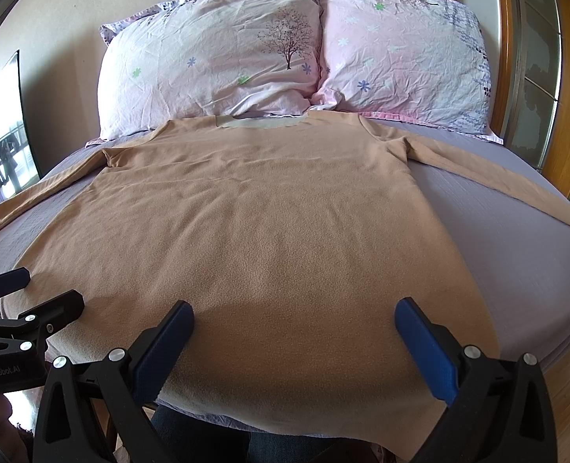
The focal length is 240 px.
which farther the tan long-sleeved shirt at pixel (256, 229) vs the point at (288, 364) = tan long-sleeved shirt at pixel (256, 229)
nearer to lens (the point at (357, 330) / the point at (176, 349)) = point at (176, 349)
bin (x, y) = Not in frame.
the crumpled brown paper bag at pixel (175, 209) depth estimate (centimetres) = Not in the image.
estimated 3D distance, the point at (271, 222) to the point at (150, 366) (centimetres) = 13
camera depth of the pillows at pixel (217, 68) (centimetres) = 41
